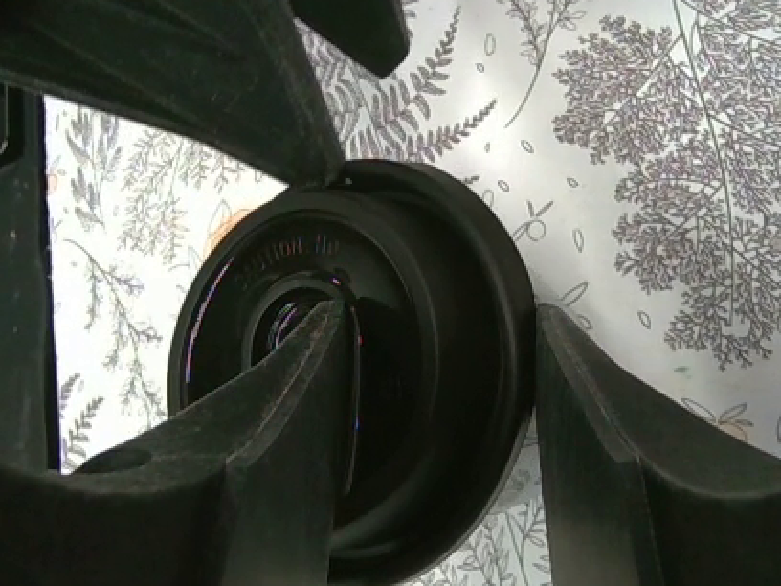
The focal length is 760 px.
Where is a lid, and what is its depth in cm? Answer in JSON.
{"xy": [397, 370], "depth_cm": 13.7}
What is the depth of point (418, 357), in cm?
13.5
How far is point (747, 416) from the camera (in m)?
0.207
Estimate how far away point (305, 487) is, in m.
0.092
